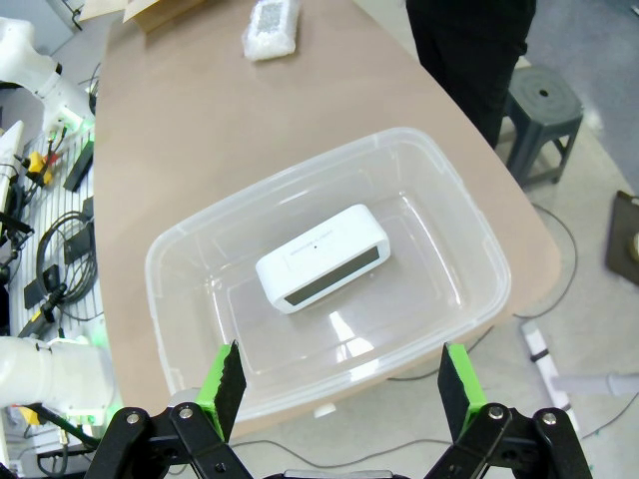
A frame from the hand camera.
What's the range from the camera to the bare clock at [322, 257]?

35.1 centimeters

what depth is pixel [97, 114] at

66.2 centimeters

From this vantage point, how far off is pixel [347, 363]?

38.2 centimeters

Is it pixel [488, 178] or pixel [159, 67] that's farther from the camera?

Pixel [159, 67]

Range to pixel [398, 19]?

176.9 centimeters

Give an estimate of the distance between pixel [97, 114] and the bare clock at [322, 257].

66.2 centimeters

What's the depth of pixel [140, 225] in this frame?

51.2 centimeters

So how far away from us is pixel [598, 49] in this picture?

150.2 centimeters

